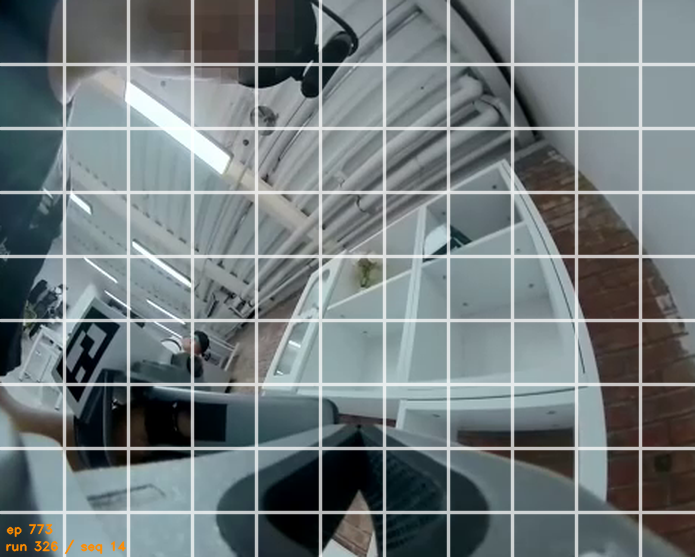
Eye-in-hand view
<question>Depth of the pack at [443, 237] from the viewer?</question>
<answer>roughly 1.6 feet</answer>
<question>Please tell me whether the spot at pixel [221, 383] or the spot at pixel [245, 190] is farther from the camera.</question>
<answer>the spot at pixel [221, 383]</answer>
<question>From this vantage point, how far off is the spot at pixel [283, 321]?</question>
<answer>roughly 7.7 feet</answer>
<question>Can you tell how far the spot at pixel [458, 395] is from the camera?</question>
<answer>roughly 0.9 feet</answer>
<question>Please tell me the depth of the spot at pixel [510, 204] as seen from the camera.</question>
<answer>roughly 2.0 feet</answer>
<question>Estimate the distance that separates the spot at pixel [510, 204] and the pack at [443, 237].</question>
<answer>roughly 1.1 feet</answer>
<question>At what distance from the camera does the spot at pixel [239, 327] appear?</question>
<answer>roughly 13.9 feet</answer>
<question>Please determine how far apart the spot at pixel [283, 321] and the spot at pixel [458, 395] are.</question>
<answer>roughly 7.4 feet</answer>
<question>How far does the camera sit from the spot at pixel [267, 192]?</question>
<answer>roughly 6.6 feet</answer>
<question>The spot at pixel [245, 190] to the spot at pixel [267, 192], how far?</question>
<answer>roughly 0.7 feet</answer>
